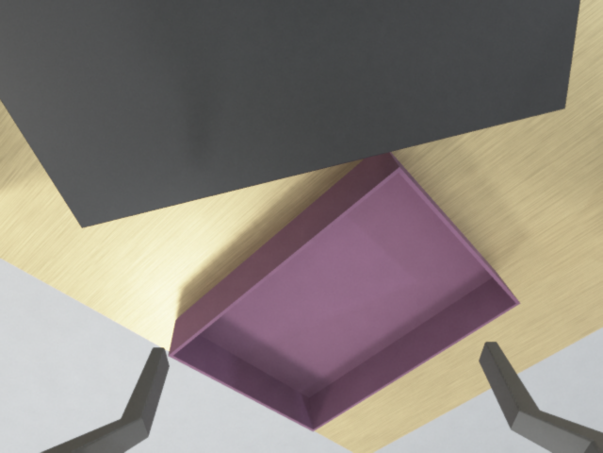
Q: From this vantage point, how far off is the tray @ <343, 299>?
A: approximately 27.7 centimeters
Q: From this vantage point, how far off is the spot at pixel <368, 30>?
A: approximately 13.2 centimeters
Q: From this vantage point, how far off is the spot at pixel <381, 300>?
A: approximately 28.1 centimeters
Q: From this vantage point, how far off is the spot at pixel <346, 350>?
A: approximately 30.6 centimeters
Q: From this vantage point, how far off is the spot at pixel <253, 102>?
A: approximately 14.1 centimeters
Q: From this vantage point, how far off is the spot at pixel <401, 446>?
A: approximately 172.7 centimeters
